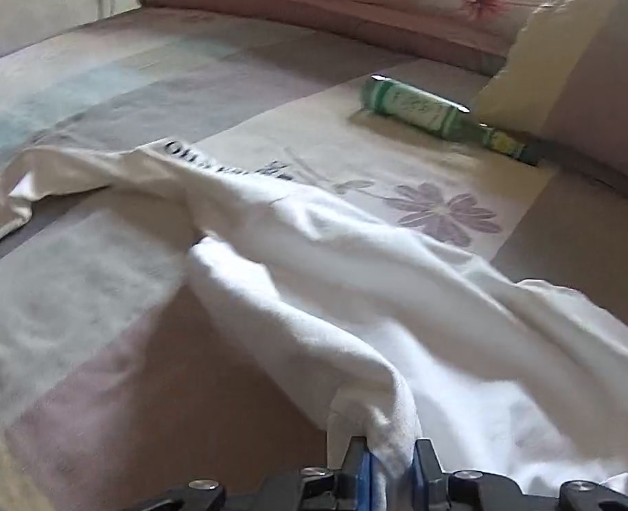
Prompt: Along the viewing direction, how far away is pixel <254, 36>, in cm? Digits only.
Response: 97.6

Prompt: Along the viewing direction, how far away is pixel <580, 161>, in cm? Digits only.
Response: 56.9

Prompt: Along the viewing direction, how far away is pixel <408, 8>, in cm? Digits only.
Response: 86.3

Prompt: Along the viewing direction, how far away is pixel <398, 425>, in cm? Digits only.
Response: 14.7

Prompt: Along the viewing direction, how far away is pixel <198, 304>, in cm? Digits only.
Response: 36.8

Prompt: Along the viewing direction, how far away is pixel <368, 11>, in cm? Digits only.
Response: 93.2

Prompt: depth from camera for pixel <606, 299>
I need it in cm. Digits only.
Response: 39.2

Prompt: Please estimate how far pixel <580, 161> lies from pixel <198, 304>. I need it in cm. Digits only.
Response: 48.4

